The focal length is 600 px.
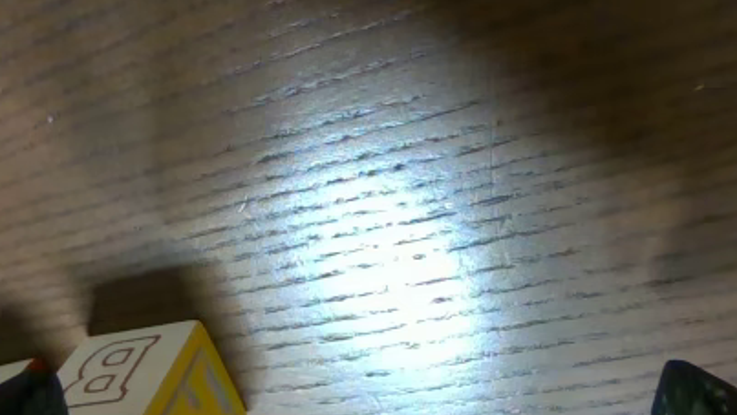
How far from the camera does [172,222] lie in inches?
4.59

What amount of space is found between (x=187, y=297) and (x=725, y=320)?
0.105 metres

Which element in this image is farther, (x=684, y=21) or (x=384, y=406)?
(x=384, y=406)

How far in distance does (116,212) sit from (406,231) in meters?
0.058

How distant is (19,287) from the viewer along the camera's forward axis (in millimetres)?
130

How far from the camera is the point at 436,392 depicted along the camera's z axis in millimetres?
128

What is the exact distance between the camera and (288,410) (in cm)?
13.6

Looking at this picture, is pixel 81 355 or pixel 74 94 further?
pixel 81 355

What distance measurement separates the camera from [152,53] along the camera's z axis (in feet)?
0.331

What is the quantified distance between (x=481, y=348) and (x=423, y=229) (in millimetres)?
30

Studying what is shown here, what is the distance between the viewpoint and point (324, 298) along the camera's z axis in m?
0.121

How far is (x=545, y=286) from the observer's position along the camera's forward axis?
11.3 centimetres

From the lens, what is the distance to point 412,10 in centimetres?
9.3

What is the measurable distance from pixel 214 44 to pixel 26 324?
0.277 ft

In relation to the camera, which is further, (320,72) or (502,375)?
(502,375)

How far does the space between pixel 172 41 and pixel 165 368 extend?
6.2 cm

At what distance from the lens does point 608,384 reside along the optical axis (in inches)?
4.80

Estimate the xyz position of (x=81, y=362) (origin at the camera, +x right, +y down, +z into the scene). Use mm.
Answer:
(-61, 33, 124)

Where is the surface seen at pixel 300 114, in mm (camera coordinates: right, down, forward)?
(-12, -16, 103)

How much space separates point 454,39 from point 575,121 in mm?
24

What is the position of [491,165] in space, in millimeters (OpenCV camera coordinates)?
(21, -7, 103)
